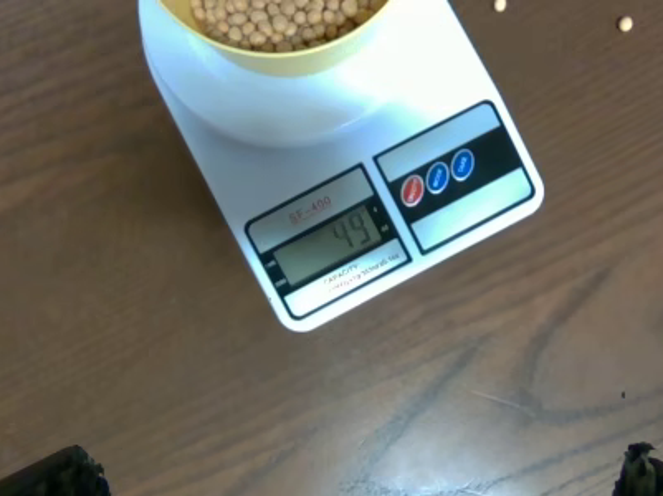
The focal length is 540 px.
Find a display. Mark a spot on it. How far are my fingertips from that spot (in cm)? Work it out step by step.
Where the fingertips would meet: pixel (360, 488), depth ~ 9.5 cm
Display: pixel (348, 237), depth ~ 27.0 cm
Ahead = object depth - fingertip depth = 27.0 - 9.5 = 17.5 cm
Right of the fingertips ~ -0.8 cm
Down from the fingertips ~ -6.4 cm
Straight-line distance = sqrt(ahead**2 + right**2 + down**2) = sqrt(17.5**2 + (-0.8)**2 + (-6.4)**2) = 18.7 cm
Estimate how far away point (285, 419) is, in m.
0.282
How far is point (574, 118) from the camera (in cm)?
29.3
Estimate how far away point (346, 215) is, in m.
0.269
